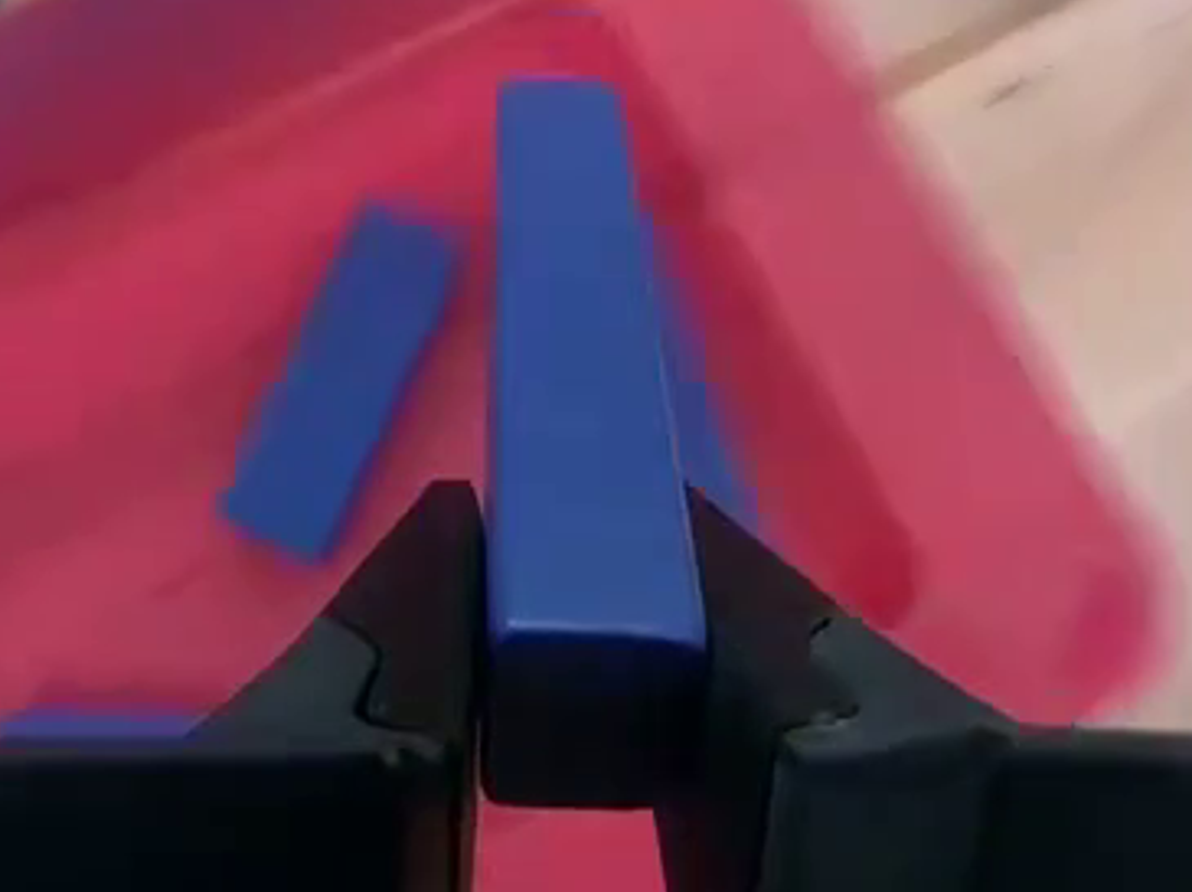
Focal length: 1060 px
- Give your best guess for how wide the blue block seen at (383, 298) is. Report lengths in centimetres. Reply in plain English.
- The real width of the blue block seen at (383, 298) is roughly 2.6 cm.
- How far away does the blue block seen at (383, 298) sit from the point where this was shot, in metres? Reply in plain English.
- In camera coordinates, the blue block seen at (383, 298) has a depth of 0.231 m.
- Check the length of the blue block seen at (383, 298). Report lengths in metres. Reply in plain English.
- Measured along its longest side, the blue block seen at (383, 298) is about 0.076 m.
